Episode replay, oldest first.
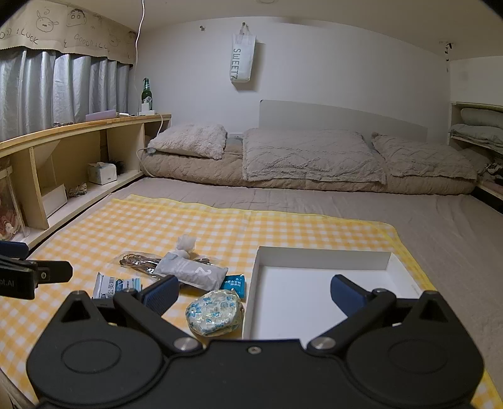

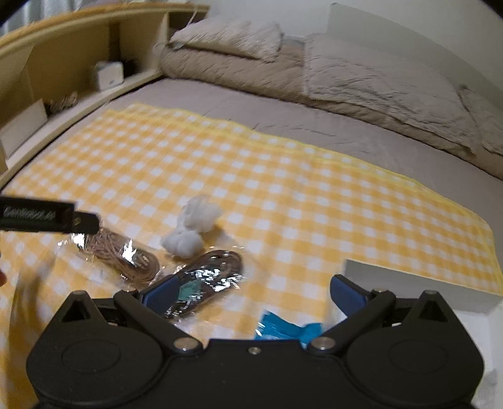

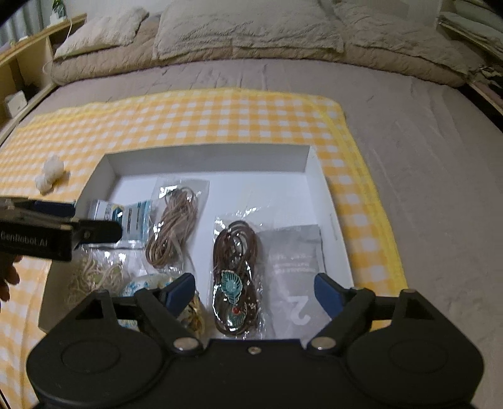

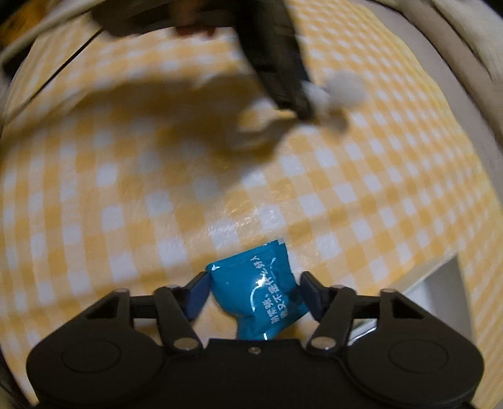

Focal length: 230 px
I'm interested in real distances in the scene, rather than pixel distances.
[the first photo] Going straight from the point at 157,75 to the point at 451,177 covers 1.871 metres.
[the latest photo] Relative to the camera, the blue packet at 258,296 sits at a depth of 0.138 metres.
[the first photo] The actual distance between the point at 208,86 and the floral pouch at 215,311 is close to 1.307 metres.
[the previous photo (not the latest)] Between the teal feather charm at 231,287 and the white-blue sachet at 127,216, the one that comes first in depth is the teal feather charm.
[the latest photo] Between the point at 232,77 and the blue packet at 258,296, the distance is 0.224 metres.
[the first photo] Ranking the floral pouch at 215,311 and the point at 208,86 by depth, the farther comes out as the point at 208,86.
